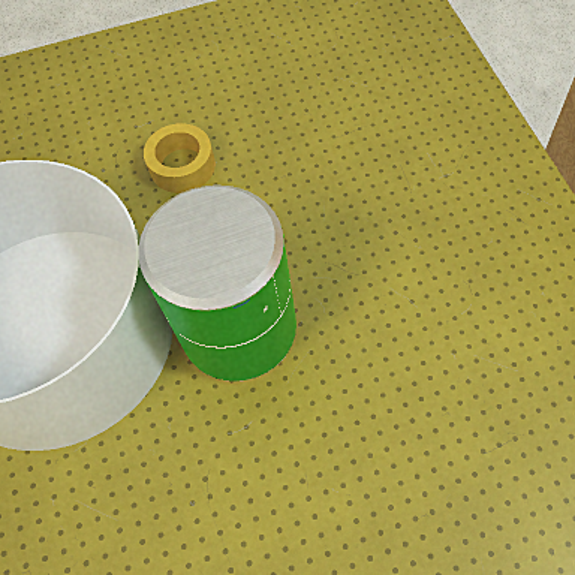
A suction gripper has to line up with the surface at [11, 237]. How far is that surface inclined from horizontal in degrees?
89°.
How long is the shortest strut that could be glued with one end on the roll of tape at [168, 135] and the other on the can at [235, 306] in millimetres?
80 mm.
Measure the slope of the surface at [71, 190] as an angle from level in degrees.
90°.
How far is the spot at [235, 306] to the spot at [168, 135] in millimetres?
212 mm.
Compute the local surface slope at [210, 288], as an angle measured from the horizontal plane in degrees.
0°.
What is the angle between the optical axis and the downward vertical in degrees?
28°.
